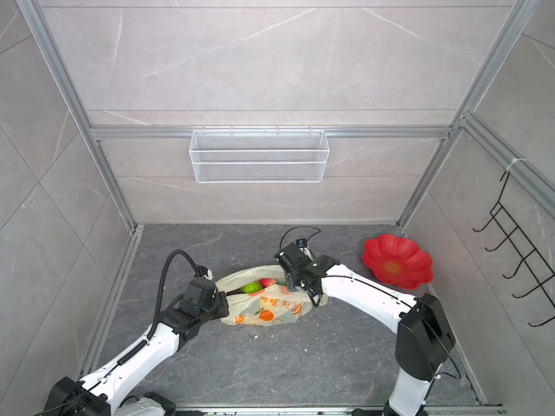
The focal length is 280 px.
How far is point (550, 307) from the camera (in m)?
0.623
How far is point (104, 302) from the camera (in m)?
1.049
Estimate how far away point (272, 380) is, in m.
0.829
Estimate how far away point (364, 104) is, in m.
0.887
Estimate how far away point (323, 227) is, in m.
1.219
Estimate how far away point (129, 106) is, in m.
0.888
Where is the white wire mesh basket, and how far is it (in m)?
(231, 153), 0.987 m
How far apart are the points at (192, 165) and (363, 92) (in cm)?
56.8
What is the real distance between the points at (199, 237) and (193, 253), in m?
0.083
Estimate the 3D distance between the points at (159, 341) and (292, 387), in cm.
46.1
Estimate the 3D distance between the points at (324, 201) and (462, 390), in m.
0.769
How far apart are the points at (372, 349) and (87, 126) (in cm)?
114.6
